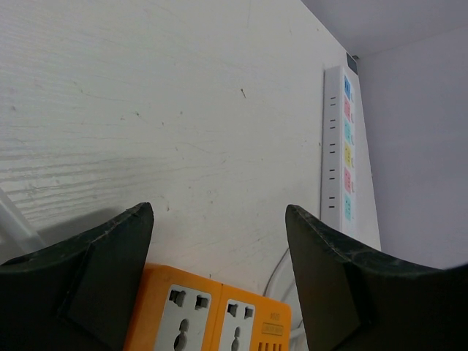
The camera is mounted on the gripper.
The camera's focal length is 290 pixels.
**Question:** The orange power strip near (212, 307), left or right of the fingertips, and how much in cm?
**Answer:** Left by 0.3 centimeters

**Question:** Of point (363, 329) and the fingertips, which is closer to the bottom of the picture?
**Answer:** Point (363, 329)

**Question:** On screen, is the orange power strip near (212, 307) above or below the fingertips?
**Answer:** Below

